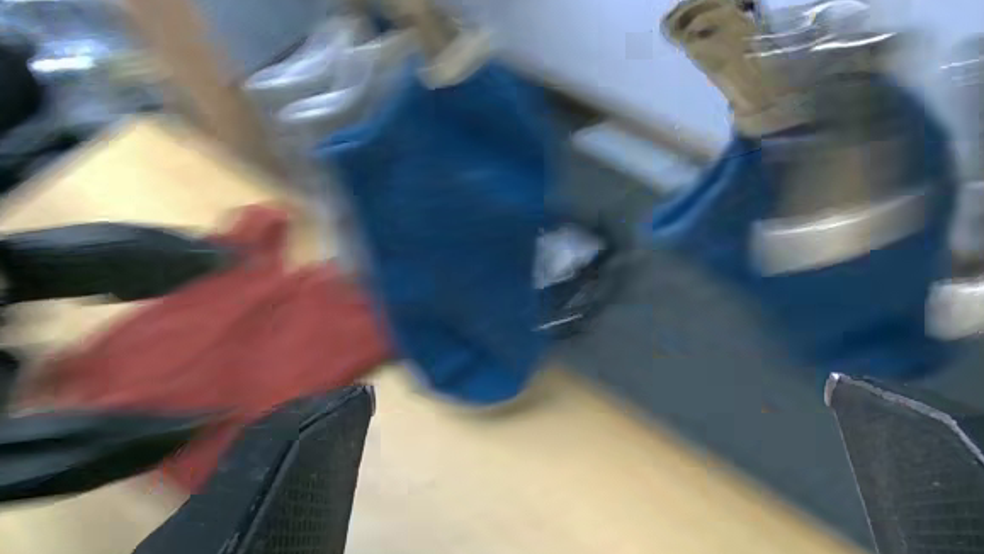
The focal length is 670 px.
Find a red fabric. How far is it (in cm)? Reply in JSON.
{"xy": [259, 335], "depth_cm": 42.7}
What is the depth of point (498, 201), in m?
0.281
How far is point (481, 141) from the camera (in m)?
0.271
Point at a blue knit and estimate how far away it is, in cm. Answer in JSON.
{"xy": [413, 157], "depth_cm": 26.6}
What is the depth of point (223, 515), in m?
0.065
